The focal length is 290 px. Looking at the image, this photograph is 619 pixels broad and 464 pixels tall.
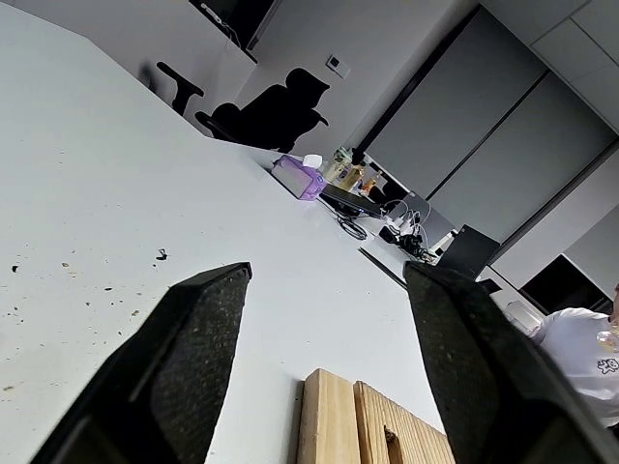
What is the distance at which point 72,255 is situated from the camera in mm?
170

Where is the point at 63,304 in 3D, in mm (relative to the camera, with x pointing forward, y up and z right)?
(145, -27, -127)

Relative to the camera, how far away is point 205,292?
7.1 centimetres

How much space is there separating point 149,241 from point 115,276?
51 mm

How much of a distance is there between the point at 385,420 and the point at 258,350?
10.1 centimetres

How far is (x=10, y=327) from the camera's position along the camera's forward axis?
122 mm

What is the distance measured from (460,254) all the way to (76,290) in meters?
1.064

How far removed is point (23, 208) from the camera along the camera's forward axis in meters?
0.172

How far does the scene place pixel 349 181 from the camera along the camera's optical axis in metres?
1.257

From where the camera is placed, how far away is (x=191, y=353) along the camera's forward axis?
0.204 ft

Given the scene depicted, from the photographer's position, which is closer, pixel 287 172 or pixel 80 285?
pixel 80 285

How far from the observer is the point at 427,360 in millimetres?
82

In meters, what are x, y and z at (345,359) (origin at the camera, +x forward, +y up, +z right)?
(0.281, -0.104, 0.025)

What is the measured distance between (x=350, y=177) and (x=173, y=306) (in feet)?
4.043

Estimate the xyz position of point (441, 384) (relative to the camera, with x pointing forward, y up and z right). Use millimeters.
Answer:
(72, -33, 30)

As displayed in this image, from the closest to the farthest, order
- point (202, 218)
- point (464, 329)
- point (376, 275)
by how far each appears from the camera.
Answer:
point (464, 329) → point (202, 218) → point (376, 275)

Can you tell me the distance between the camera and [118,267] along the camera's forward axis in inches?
7.32

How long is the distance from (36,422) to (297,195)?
1.921 feet

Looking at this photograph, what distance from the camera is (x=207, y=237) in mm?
284

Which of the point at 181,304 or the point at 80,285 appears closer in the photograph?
the point at 181,304

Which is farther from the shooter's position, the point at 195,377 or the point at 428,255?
the point at 428,255

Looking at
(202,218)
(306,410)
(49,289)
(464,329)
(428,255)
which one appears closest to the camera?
(464,329)

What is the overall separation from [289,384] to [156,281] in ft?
0.377
